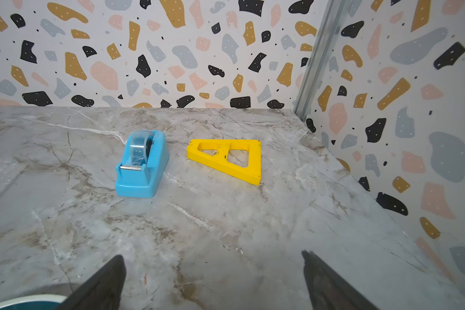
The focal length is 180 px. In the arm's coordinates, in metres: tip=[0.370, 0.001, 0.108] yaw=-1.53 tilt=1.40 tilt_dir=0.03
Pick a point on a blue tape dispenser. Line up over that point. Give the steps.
Blue tape dispenser: at (141, 167)
Where the gripper would land: below the image
Gap right in the image ≈ -0.092 m
Gap up in the image ≈ 0.127 m
Image right, in the arm's axes = (cos(yaw), sin(yaw)) = (cos(-1.53), sin(-1.53)) = (0.041, -0.999)
Image up, in the arm's axes = (-sin(yaw), cos(yaw)) = (0.999, 0.041)
Move = gap right * image right + gap up * image up = -0.092 * (0.041, -0.999) + 0.127 * (0.999, 0.041) = (0.123, 0.097) m
Target = tip + move = (0.370, 0.001) + (0.123, 0.097) = (0.493, 0.098) m
Distance to move = sqrt(0.123^2 + 0.097^2) = 0.157 m
Lined up before the move (within 0.02 m)? 0.157 >= 0.02, so no
